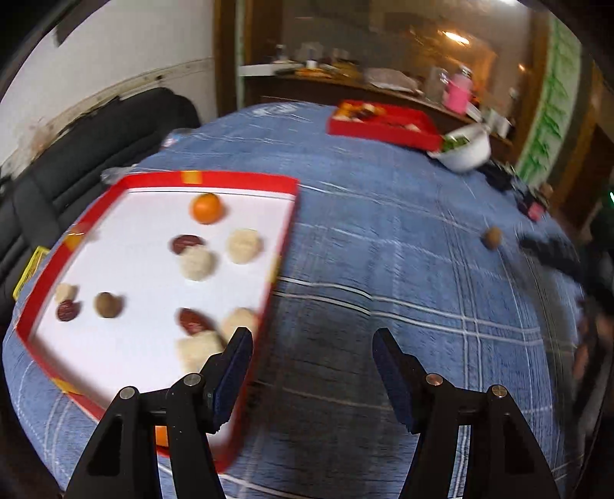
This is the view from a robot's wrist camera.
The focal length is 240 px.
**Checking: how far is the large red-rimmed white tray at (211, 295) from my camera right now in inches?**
approx. 6.7 inches

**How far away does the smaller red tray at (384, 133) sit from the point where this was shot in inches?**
approx. 15.5 inches

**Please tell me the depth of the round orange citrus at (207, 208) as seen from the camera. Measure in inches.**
approx. 8.1 inches

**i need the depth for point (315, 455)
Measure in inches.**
approx. 4.3 inches

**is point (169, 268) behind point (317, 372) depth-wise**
yep

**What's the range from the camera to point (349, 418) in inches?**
approx. 4.9 inches

